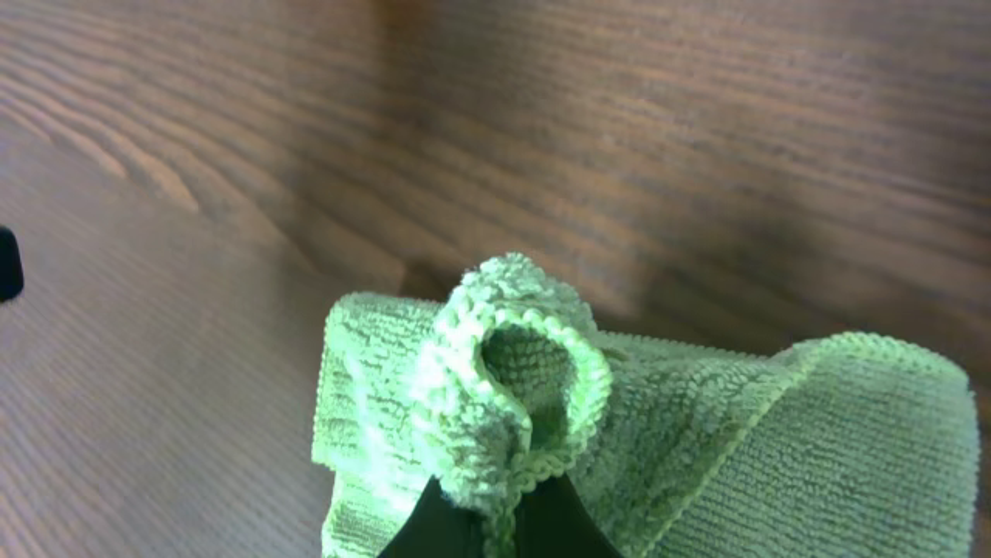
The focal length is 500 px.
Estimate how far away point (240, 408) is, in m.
0.198
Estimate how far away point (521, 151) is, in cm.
18.3
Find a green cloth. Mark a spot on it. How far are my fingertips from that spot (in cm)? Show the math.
Where the fingertips would meet: pixel (489, 461), depth ≈ 9.5 cm
Green cloth: pixel (793, 454), depth ≈ 11.6 cm
Forward = object depth - fingertip depth = 11.6 - 9.5 = 2.1 cm
Right of the fingertips ≈ 7.0 cm
Down from the fingertips ≈ 0.6 cm
Distance = √(forward² + right² + down²) = √(2.1² + 7.0² + 0.6²) = 7.3 cm
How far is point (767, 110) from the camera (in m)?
0.157
